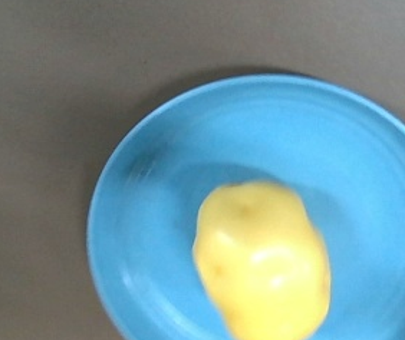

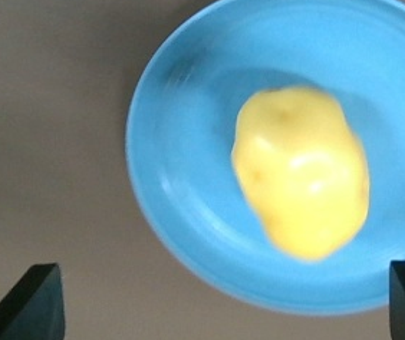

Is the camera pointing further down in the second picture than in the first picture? yes
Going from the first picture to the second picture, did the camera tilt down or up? down
